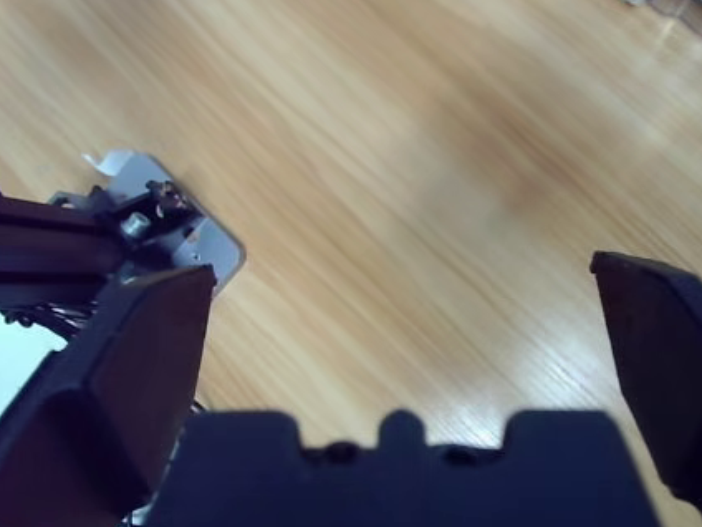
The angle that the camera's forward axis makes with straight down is 18°.
